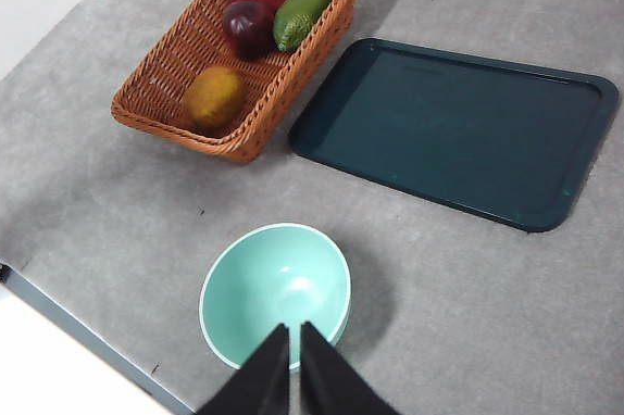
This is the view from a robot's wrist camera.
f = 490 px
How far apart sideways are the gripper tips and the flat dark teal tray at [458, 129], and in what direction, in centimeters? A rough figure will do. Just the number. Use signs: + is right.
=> 15
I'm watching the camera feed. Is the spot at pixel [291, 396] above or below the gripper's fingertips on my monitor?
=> below
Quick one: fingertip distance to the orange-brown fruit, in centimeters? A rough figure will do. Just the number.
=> 41
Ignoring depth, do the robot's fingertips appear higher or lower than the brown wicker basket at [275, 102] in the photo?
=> lower
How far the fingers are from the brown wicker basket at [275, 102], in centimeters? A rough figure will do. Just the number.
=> 37
